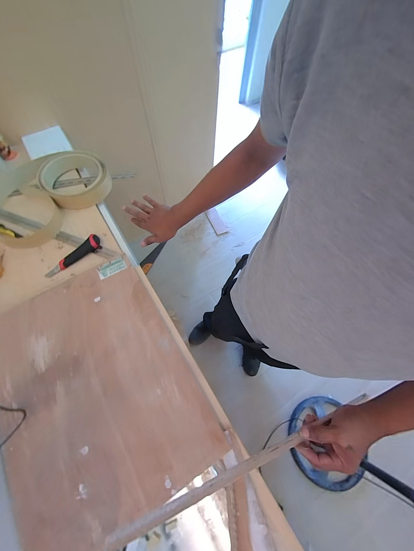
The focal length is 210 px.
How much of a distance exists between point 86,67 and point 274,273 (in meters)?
0.884

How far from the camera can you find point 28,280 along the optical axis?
593 mm

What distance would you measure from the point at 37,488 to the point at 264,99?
75.2 cm

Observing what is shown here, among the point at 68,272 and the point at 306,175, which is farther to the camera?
the point at 68,272

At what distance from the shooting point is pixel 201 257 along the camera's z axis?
5.000 ft

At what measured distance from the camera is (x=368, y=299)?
189 millimetres

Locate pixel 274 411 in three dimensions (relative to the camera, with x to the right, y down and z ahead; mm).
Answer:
(385, 784, 1178)

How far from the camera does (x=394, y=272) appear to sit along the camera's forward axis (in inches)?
6.38

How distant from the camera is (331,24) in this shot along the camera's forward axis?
0.452ft

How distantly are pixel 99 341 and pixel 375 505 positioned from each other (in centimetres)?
177.1

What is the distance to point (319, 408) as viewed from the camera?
3.724 feet

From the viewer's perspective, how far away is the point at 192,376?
0.480 meters

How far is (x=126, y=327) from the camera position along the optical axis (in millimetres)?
516

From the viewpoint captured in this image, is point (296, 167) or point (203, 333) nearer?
point (296, 167)

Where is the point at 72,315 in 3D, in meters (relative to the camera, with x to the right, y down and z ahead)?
(-0.342, 0.101, 0.521)

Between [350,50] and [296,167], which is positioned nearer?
[350,50]

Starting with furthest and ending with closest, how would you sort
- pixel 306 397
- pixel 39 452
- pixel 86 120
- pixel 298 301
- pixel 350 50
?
pixel 306 397, pixel 86 120, pixel 39 452, pixel 298 301, pixel 350 50

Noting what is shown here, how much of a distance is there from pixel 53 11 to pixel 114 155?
602mm

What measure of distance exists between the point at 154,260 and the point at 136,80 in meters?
0.973

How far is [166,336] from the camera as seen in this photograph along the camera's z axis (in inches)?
20.31

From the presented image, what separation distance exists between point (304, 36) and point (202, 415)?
22.72 inches

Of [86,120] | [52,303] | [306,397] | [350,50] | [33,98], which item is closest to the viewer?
[350,50]

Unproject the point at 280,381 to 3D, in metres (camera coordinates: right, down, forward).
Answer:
(0.441, 0.640, 1.238)
